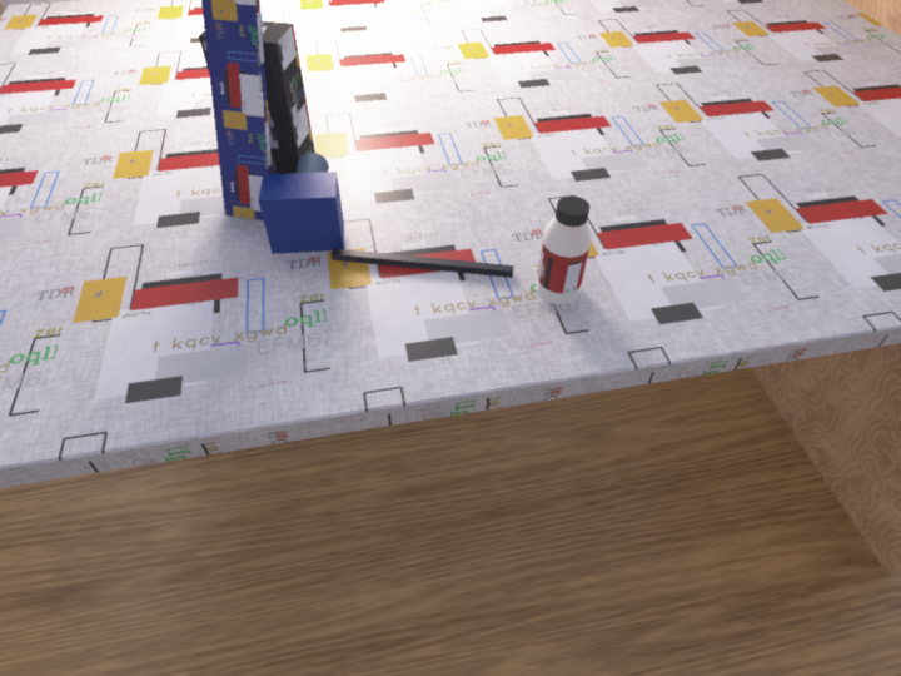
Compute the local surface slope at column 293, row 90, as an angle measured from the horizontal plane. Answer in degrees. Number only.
90
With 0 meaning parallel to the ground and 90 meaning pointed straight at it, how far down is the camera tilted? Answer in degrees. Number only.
48
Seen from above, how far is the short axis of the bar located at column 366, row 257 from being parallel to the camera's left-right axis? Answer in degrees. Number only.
83
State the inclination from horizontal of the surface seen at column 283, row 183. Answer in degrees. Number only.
0
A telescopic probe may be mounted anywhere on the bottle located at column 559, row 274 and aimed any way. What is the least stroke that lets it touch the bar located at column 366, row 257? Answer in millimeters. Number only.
27
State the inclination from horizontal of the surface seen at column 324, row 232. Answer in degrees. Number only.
90
